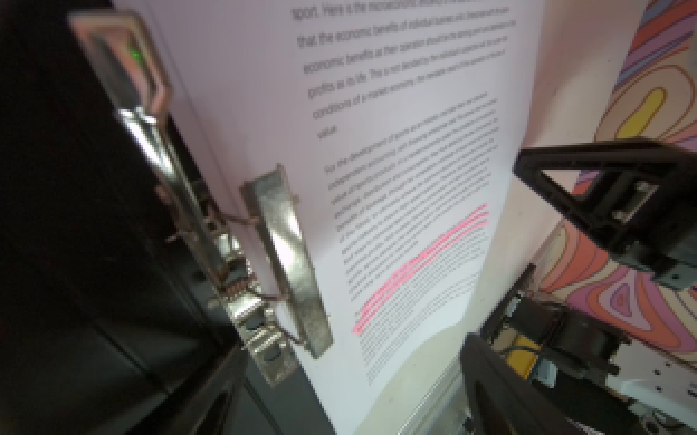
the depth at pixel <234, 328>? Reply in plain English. The distance from the camera to pixel <234, 328> is 0.093 meters.
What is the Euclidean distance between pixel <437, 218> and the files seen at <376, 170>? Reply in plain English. The real-world distance between pixel <437, 218> and the files seen at <376, 170> is approximately 0.073 meters.
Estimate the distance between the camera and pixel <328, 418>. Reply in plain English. The distance between the lens and pixel <328, 418> is 0.166 meters.
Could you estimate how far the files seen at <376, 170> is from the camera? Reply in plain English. From the look of it, the files seen at <376, 170> are 0.113 meters from the camera.
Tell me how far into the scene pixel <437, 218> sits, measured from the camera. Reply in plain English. From the look of it, pixel <437, 218> is 0.165 meters from the camera.
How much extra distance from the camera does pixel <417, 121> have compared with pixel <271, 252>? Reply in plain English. How much farther pixel <417, 121> is than pixel <271, 252> from the camera: 0.051 meters.
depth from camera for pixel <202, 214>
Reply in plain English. Along the camera's viewing axis, pixel <202, 214> is 0.072 meters out.
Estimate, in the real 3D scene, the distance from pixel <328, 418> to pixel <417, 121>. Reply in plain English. distance from pixel <328, 418> to pixel <417, 121> is roughly 0.186 meters
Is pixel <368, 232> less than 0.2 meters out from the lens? yes
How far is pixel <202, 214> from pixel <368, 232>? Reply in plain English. The 3D distance between pixel <202, 214> and pixel <368, 232> comes to 0.076 meters.
